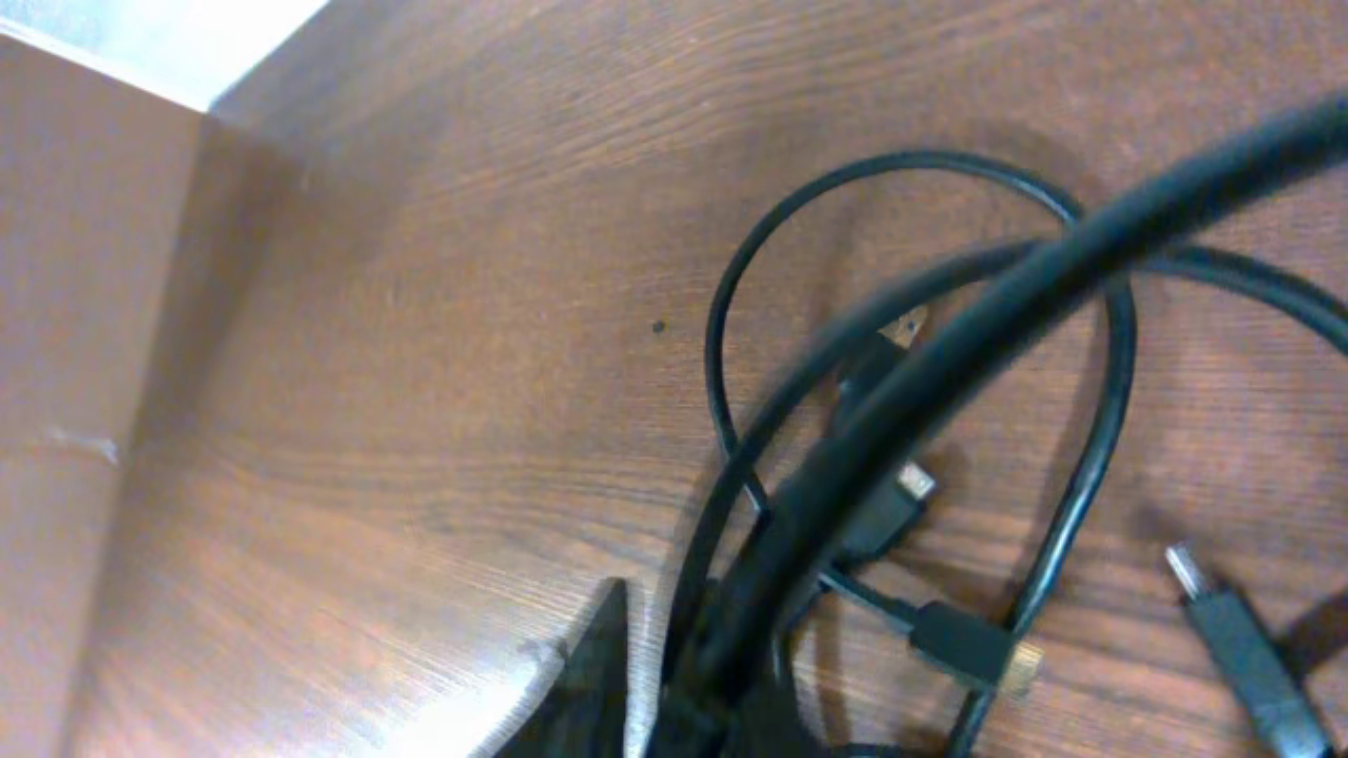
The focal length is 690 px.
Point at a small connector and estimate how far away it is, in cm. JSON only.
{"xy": [1224, 620], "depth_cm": 13.2}
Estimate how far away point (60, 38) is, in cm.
72.0
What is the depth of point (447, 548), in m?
0.326
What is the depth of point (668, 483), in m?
0.246
